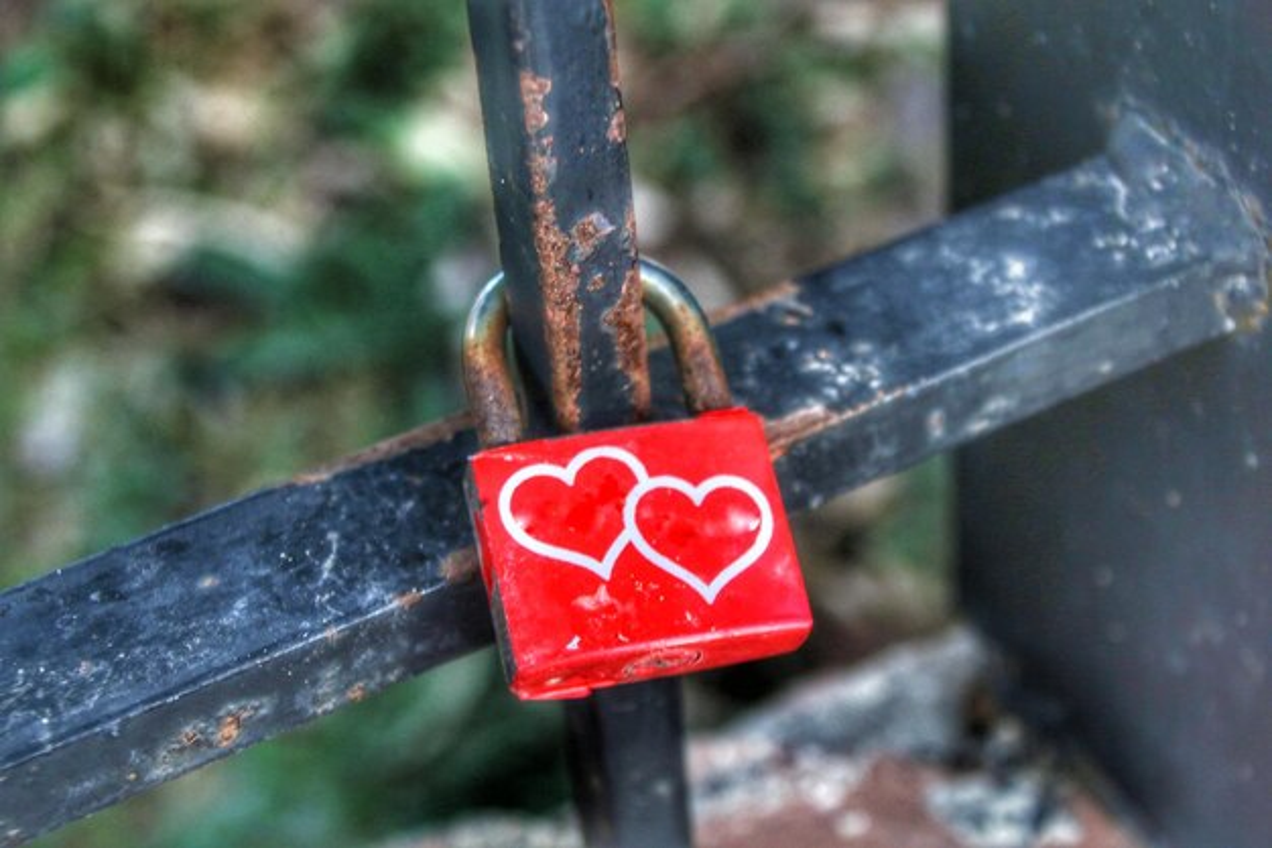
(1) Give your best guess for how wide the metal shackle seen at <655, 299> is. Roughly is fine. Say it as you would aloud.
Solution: Thirty-three millimetres
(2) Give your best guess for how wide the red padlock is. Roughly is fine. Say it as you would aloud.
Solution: Thirty-nine millimetres
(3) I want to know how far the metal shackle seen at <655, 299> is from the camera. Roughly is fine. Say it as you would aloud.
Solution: Three hundred eight millimetres
